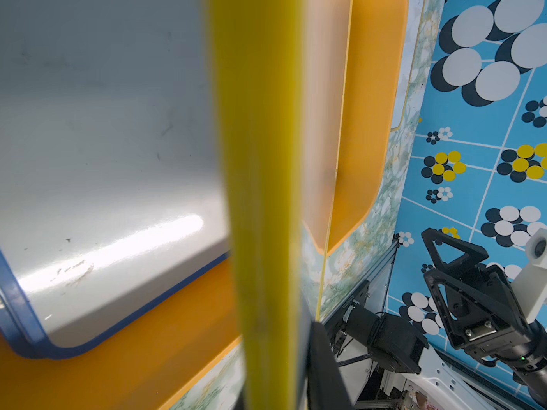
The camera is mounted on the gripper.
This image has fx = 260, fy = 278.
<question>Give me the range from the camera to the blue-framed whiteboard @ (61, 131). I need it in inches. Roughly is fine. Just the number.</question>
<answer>5</answer>
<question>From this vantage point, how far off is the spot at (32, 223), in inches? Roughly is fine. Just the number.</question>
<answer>5</answer>
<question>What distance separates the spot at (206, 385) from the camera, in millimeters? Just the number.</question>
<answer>296</answer>
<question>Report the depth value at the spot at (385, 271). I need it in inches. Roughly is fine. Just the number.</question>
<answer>31</answer>
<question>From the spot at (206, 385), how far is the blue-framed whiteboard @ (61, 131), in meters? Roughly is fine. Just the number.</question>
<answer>0.28</answer>
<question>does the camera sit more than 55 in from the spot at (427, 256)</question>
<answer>No.</answer>
